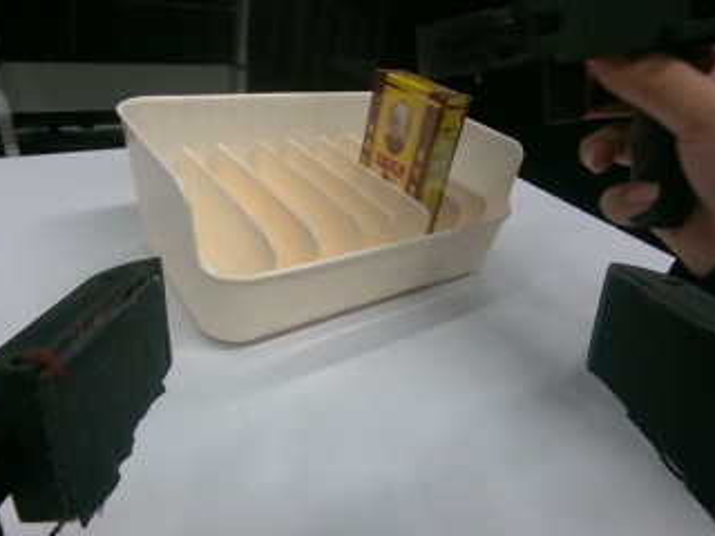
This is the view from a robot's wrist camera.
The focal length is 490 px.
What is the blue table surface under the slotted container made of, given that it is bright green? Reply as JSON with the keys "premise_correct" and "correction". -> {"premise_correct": false, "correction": "The table surface is whitish, not bright green, and its material can't be told for sure."}
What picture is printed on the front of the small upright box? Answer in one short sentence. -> It shows a portrait of a person's head inside an oval.
the depth at the cream slotted tray located at [309, 286]? -> 9.9 inches
What is the distance between the cream slotted tray located at [309, 286] and the spot at pixel [320, 166], measured point to point? -> 4.0 inches
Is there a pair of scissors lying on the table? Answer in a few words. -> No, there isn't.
